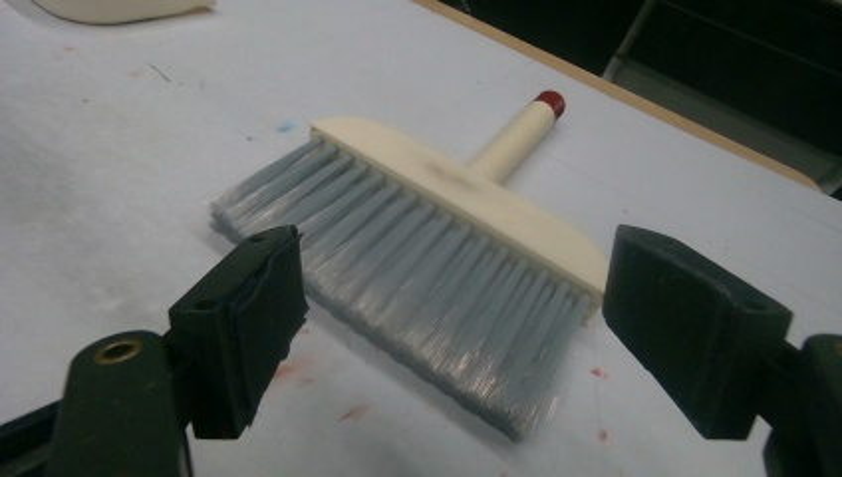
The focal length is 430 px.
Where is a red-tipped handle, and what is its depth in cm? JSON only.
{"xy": [523, 128], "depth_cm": 26.7}
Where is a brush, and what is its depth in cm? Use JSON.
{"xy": [437, 229], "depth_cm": 18.7}
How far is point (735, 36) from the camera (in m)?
1.270
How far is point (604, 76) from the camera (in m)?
1.489
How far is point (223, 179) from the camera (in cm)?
20.5
